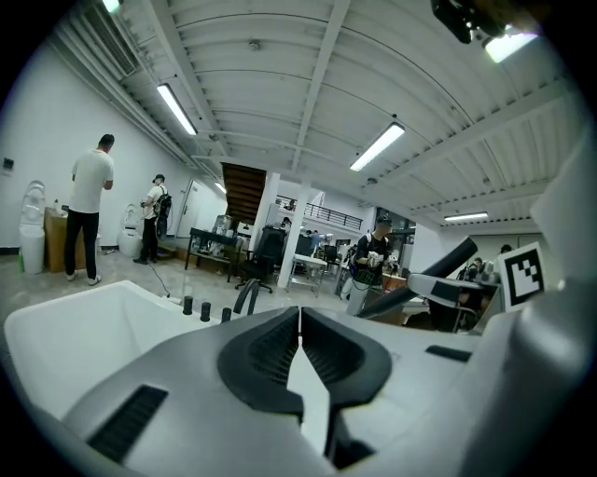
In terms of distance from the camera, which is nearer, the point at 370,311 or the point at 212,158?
the point at 370,311

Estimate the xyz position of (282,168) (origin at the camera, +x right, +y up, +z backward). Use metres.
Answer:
(-0.372, 1.689, -3.180)

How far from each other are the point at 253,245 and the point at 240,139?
2.48 m

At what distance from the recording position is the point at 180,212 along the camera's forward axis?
3843mm

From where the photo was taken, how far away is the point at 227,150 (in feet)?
9.41

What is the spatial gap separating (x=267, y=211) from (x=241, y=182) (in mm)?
1207

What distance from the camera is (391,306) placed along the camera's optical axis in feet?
0.71

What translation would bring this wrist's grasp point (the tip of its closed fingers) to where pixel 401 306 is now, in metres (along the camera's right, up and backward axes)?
(0.829, -0.504, -0.810)

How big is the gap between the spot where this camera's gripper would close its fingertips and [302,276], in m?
3.58

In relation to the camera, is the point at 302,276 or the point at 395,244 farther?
the point at 395,244

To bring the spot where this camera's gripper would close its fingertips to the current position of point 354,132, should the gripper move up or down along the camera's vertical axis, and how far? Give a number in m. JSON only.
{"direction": "up", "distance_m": 1.744}

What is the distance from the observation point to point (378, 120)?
1.47 m

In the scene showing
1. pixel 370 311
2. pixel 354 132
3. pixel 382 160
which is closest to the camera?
pixel 370 311

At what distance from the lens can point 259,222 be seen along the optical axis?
3.52 m

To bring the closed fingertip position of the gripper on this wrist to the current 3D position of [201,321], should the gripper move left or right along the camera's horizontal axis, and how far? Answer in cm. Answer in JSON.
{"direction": "left", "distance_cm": 46.1}

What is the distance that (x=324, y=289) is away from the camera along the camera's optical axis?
3763mm

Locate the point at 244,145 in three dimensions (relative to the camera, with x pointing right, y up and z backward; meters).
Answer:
(-1.226, 2.153, -2.827)

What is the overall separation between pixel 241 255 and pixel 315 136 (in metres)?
2.93

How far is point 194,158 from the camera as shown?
3063mm

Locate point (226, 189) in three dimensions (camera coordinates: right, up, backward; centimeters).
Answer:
(-230.9, 157.5, -415.0)

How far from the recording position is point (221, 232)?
9.836 feet

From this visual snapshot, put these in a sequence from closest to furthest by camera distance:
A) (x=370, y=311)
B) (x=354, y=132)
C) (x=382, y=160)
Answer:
(x=370, y=311), (x=354, y=132), (x=382, y=160)

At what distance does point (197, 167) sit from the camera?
3450mm

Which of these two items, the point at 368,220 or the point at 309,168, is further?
the point at 368,220

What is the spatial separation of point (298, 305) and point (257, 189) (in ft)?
11.45

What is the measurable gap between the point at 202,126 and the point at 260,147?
1.35 m

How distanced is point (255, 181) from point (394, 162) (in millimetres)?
3603
